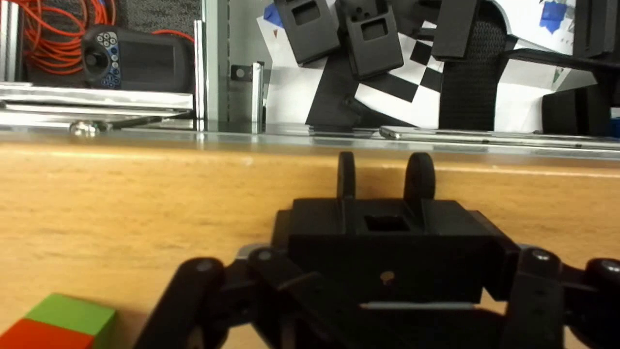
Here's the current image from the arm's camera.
**Question:** For this image, determine the depth of pixel x=575, y=26. Answer in centimeters. A rough figure will do. Return JSON.
**Answer:** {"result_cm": 38}

**Question:** Please identify which of pixel x=110, y=185 and pixel x=395, y=99 is nearest the camera. Return JSON.
**Answer:** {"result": "pixel x=110, y=185"}

**Question:** Which is nearest the camera out of pixel x=292, y=170 and pixel x=343, y=116? Return JSON.
**Answer:** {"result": "pixel x=292, y=170"}

**Question:** From this vantage point, how far off is pixel x=177, y=179 in centimeters? A rough figure will do. Return JSON.
**Answer:** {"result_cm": 16}

**Question:** i need the depth for pixel x=531, y=234
Answer in centimeters. A rough figure will do. Return JSON.
**Answer:** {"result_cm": 18}

**Question:** I'm wondering how far pixel x=110, y=185 is from pixel x=177, y=179. Answer in centimeters. A rough figure will do. Return JSON.
**Answer:** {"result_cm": 3}

